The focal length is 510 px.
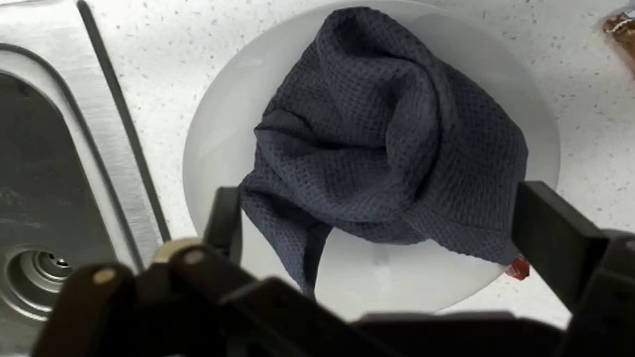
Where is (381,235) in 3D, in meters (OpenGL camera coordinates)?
(0.040, -0.035, -0.324)

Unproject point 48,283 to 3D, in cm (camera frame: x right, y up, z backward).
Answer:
(-31.9, -12.4, -59.0)

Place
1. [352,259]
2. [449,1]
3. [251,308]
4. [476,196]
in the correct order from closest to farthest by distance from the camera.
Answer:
[251,308] → [476,196] → [449,1] → [352,259]

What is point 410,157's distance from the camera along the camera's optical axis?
0.26 m

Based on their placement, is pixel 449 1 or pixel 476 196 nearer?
pixel 476 196

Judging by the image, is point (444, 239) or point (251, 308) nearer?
point (251, 308)

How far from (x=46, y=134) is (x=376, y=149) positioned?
0.949 feet

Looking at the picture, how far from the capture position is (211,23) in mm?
318

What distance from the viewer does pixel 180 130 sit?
0.35m

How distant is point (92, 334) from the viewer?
9.0 cm

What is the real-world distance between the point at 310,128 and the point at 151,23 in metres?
0.12

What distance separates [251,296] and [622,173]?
1.179 feet

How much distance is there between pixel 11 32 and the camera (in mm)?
312

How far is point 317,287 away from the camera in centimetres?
38.4

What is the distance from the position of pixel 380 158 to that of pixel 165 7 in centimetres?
16.4

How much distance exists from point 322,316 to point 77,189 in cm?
37.2

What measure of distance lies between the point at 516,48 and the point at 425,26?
3.42 inches

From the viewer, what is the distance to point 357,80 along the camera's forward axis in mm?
268

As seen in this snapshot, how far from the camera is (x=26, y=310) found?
1.849 feet

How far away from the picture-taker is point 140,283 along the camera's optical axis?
0.11 m

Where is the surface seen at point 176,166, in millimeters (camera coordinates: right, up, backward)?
(-104, 9, -367)

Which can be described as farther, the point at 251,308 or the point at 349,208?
the point at 349,208

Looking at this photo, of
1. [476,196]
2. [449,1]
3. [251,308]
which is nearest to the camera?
[251,308]
